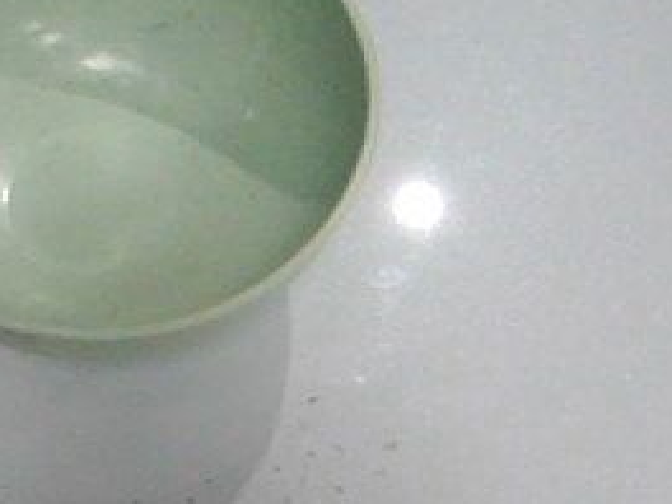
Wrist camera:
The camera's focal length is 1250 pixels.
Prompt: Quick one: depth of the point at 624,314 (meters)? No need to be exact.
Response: Looks like 0.36 meters.

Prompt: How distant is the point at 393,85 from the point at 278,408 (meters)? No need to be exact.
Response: Close to 0.11 meters.

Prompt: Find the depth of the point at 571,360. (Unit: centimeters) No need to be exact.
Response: Depth: 35 centimeters.

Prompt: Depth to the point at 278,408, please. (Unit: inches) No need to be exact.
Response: The point at 278,408 sits about 13 inches away.

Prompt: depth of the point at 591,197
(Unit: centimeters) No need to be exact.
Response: 38 centimeters.

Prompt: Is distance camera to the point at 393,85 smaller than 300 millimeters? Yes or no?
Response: No.

